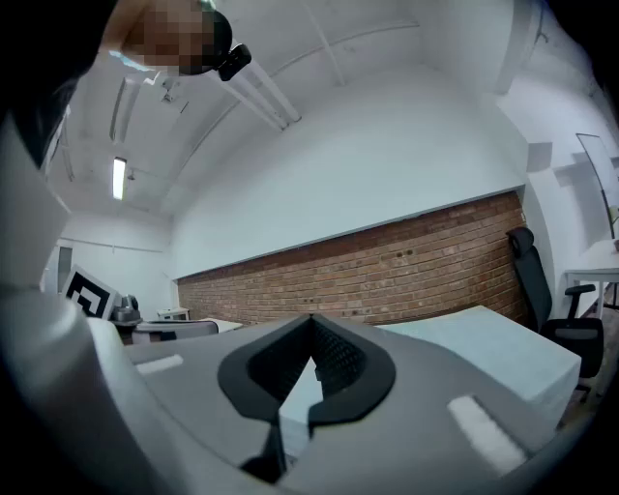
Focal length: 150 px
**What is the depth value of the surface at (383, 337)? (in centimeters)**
6.9 cm

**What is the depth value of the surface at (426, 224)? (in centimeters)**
83.5 cm

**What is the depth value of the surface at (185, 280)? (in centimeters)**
241.5 cm

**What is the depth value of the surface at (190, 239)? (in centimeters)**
213.7 cm

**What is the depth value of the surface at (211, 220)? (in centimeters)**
179.6 cm

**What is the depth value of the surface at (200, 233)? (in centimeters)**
192.9 cm

